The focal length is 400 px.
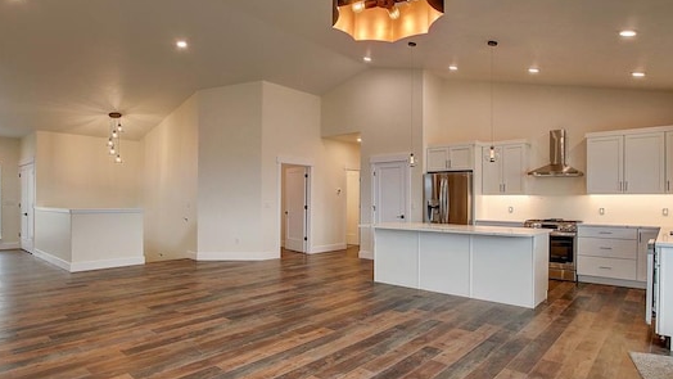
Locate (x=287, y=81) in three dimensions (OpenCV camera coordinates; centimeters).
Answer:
(-99, -213, 803)

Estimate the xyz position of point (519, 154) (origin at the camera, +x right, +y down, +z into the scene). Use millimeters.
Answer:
(3065, -573, 6864)

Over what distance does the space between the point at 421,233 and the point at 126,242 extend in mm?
5151

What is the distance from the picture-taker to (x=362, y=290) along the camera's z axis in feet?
17.2

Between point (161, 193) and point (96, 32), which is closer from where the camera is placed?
point (96, 32)

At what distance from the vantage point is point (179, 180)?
28.3 ft

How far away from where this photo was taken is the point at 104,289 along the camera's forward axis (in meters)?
5.18

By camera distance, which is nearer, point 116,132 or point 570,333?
point 570,333

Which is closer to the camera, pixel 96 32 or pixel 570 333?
pixel 570 333

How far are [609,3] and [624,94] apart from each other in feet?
10.9

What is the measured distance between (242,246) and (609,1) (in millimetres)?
6503

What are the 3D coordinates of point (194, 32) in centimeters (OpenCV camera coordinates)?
(-211, -232, 598)

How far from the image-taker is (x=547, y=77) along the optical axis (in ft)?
20.7

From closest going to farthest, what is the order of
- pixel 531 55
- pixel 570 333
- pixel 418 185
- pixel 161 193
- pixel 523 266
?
pixel 570 333 → pixel 523 266 → pixel 531 55 → pixel 418 185 → pixel 161 193

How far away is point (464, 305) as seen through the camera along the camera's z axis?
4580mm

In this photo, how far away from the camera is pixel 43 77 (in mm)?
6663

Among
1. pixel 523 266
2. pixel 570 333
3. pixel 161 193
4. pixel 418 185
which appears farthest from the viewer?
pixel 161 193

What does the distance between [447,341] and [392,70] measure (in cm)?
574

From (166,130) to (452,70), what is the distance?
635 cm

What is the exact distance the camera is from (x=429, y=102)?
7.70 metres

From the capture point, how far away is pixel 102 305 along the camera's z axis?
4439mm

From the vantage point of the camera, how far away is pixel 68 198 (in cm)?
948

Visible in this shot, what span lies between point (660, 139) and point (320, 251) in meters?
6.16
